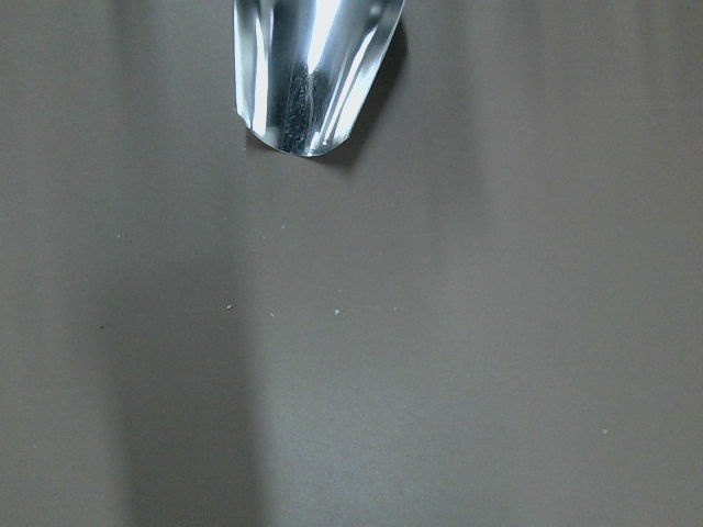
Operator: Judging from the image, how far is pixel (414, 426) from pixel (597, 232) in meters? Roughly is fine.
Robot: 0.17 m
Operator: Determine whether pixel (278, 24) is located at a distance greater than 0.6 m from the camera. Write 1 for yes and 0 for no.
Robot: 0
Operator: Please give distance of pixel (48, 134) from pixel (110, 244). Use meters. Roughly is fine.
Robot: 0.08 m
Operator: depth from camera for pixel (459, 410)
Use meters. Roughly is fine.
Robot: 0.33 m
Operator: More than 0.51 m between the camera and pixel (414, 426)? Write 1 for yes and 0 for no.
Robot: 0
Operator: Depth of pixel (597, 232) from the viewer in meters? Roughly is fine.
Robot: 0.33 m
